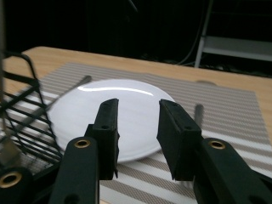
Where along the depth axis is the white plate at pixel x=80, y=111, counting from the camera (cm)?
About 30.4 cm.
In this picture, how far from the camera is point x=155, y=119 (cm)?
About 29.3 cm.
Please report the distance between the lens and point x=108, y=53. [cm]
About 159.9 cm.
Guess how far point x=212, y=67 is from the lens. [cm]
About 195.6 cm.
